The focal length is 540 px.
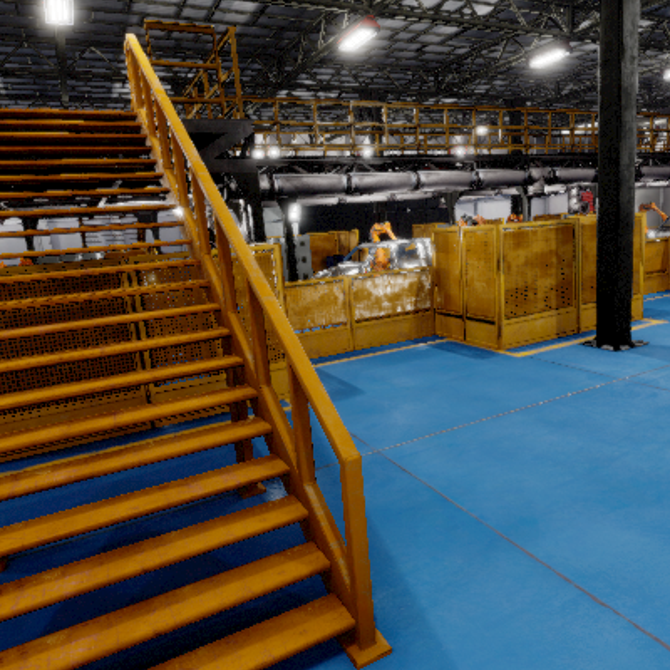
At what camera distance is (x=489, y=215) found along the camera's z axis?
149 feet

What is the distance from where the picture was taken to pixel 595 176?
16.8 meters

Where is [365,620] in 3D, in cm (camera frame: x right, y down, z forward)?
(18, 162, 303)

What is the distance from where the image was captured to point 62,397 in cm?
393

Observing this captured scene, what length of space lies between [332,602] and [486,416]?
3823mm

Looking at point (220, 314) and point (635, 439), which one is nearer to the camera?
point (220, 314)

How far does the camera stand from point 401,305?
1095 centimetres

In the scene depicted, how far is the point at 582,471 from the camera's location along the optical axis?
4.90m

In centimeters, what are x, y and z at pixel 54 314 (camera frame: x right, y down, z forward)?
(-332, -25, 659)

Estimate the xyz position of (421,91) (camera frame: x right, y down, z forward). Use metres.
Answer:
(3.96, -10.99, 24.01)

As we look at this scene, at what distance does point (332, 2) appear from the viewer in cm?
1403

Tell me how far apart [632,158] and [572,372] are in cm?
378

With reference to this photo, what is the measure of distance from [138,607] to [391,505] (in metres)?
2.25

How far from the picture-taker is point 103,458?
12.2ft

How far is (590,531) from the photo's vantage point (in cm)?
397

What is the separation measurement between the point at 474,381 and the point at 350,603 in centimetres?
534

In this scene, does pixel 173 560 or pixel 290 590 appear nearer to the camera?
pixel 173 560

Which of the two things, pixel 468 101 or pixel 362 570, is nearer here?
pixel 362 570

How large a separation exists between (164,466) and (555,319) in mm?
7579

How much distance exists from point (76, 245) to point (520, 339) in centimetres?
3024

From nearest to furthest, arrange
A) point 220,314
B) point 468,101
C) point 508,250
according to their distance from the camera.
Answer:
point 220,314 < point 508,250 < point 468,101

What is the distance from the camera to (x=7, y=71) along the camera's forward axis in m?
17.7

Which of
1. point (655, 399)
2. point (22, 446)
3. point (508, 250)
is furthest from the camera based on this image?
point (508, 250)
